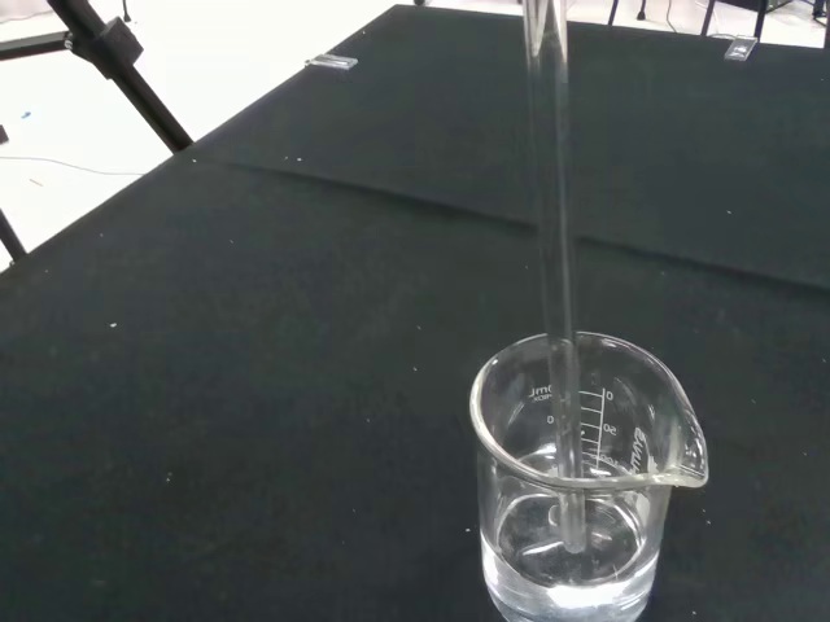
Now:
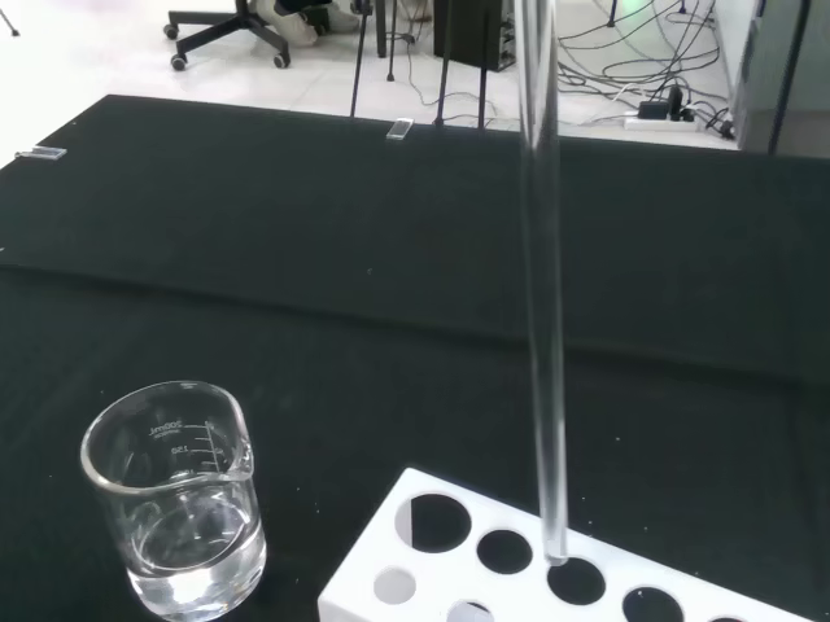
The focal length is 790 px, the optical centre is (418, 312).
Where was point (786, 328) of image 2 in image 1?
out of view
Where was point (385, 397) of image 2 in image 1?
[779, 378]
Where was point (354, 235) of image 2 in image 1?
[702, 168]
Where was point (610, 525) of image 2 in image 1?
out of view
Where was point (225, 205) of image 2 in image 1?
[536, 126]
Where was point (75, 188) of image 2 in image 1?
[370, 101]
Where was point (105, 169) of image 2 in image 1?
[400, 81]
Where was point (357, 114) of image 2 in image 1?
hidden
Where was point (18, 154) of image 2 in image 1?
[308, 62]
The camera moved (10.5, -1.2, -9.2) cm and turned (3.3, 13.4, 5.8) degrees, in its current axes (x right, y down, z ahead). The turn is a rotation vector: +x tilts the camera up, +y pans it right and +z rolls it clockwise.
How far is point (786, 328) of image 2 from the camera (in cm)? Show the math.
In image 1: out of view, so can't triangulate
Depth by eye ≈ 55.9 cm
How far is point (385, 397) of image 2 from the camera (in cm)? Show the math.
In image 1: (779, 378)
Lens distortion: small
Corrected for the turn = (779, 378) rotated by (-3.3, -13.4, -5.8) degrees = (582, 392)
Shift in x = 582 − 385 = 197 px
Pixels from centre = 582 − 418 = 164 px
Depth = (focal length × move right − pixels from centre × move ahead) ÷ shift = (790 × 10.5 − 164 × (-9.2)) ÷ 197 = (8295 − (-1508.8)) ÷ 197 = 9803.8 ÷ 197 = 49.8 cm
